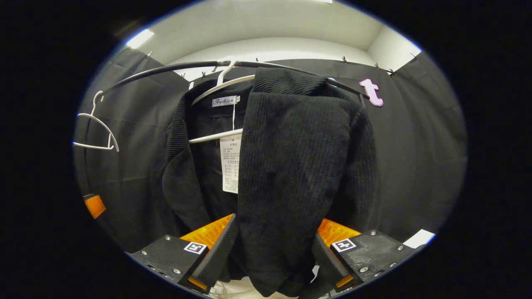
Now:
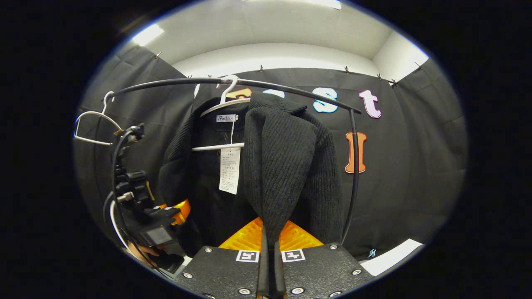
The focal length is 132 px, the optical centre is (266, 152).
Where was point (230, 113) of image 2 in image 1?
[229, 95]
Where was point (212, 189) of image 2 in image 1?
[211, 192]
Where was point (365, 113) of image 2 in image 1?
[369, 101]
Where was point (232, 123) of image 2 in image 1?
[232, 106]
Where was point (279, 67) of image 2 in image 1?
[275, 60]
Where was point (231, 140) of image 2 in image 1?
[232, 126]
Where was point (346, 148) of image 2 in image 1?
hidden
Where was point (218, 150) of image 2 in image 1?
[218, 140]
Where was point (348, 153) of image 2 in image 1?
hidden
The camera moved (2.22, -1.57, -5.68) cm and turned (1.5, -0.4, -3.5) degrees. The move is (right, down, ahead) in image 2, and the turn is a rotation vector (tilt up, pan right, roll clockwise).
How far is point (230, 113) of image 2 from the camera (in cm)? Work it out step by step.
In image 1: (229, 95)
Lens distortion: too large to triangulate
Depth by eye ≈ 25.5 cm
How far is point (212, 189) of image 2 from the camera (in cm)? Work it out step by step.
In image 1: (211, 192)
Lens distortion: too large to triangulate
Depth by eye ≈ 25.9 cm
